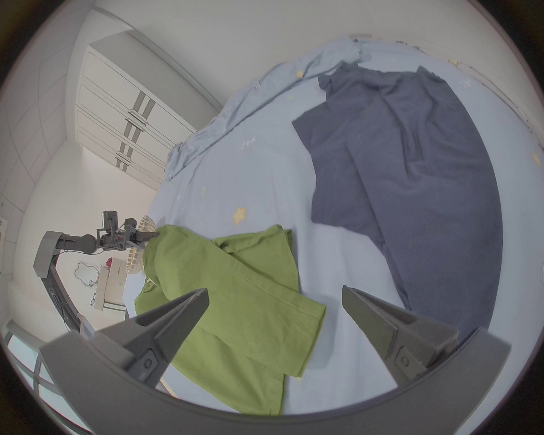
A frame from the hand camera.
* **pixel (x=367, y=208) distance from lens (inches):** 5.4
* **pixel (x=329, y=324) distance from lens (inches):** 4.8
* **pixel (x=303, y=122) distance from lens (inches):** 11.2
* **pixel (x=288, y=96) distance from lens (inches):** 16.4
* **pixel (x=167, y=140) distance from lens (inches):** 47.0
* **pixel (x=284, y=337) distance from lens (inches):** 4.5
